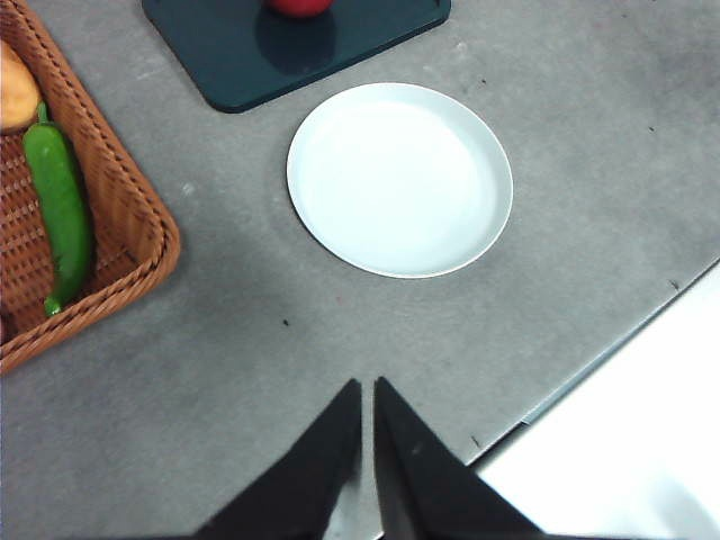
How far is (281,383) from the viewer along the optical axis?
14.11 inches

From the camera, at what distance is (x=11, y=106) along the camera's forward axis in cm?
36.3

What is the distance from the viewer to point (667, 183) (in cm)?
46.8

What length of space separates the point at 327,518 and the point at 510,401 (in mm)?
319

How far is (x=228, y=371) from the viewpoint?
35.7cm

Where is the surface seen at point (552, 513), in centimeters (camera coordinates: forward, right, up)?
(34.6, 12.4, -16.4)

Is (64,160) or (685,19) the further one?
(685,19)

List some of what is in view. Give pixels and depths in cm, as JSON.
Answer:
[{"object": "plate", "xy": [398, 178], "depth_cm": 43.2}, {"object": "green cucumber", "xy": [62, 208], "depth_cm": 35.1}]

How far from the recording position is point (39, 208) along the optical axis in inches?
14.07

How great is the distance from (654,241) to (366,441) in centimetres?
30.0

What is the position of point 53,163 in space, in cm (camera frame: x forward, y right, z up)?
(35.7, -21.9, 7.4)

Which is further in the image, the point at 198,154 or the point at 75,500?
the point at 198,154

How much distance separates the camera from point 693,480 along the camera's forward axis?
36.4cm

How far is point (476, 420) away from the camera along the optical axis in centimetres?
36.4

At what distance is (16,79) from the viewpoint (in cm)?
36.3

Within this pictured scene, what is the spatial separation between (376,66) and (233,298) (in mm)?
260

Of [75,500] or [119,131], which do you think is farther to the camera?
[119,131]

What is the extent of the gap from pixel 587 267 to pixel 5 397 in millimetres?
436
